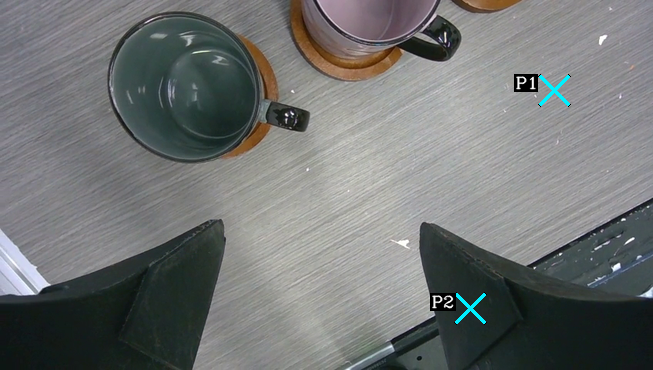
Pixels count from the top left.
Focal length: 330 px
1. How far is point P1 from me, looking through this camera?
33.1 centimeters
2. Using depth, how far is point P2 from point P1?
32.7 centimeters
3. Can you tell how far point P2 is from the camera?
9.7 centimeters
